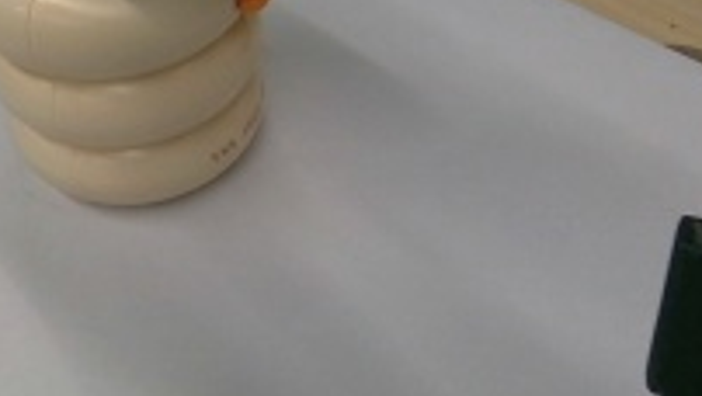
Comparing the surface at (217, 5) with the surface at (620, 248), the object at greater depth is the surface at (620, 248).
The depth offset of the surface at (509, 33) relative to the surface at (137, 248) is 85 millimeters.
The surface at (217, 85) sits 252 millimeters from the camera.
The surface at (227, 168) has a depth from the camera of 286 millimeters.
